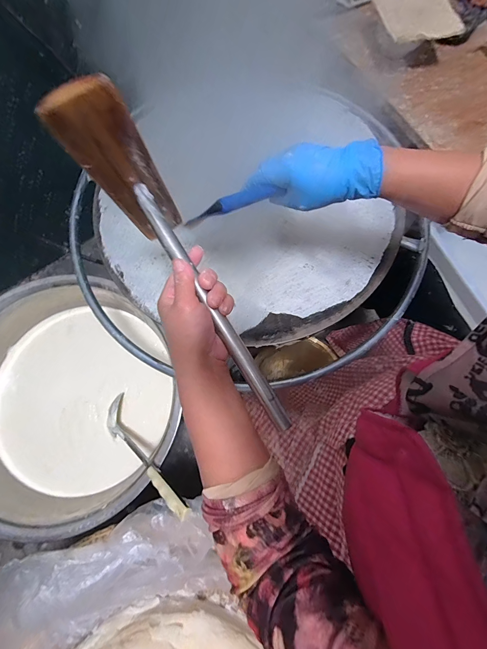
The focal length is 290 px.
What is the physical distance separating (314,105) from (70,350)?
1038 millimetres

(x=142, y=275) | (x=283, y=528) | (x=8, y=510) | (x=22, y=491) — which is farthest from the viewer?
(x=22, y=491)

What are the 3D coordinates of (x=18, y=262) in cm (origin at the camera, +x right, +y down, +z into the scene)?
(-81.8, -22.6, 105.7)

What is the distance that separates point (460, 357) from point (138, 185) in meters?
0.341

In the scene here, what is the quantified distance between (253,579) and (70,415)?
640 mm

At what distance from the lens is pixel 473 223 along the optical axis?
0.313 m

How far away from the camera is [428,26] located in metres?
0.583

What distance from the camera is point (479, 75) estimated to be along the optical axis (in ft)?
2.119

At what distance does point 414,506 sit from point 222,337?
19.4 centimetres

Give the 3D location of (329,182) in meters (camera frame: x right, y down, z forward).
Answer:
(0.097, -0.161, 0.329)

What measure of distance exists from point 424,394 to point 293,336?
0.879ft

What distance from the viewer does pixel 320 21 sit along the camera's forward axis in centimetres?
76.5

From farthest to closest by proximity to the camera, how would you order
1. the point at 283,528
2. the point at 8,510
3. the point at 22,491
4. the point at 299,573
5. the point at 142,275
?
the point at 22,491, the point at 8,510, the point at 142,275, the point at 283,528, the point at 299,573

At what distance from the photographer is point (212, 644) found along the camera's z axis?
0.469 meters

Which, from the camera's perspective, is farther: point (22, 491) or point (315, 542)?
point (22, 491)

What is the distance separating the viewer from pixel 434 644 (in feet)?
0.442

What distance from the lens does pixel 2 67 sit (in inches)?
24.81

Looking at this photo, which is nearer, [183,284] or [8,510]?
[183,284]

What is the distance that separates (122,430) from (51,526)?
0.208 m

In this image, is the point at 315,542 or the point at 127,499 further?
the point at 127,499

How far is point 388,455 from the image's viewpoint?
21.2 centimetres

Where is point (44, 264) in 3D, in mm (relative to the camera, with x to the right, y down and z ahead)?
(-783, -236, 1142)

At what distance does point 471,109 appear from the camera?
2.032 ft
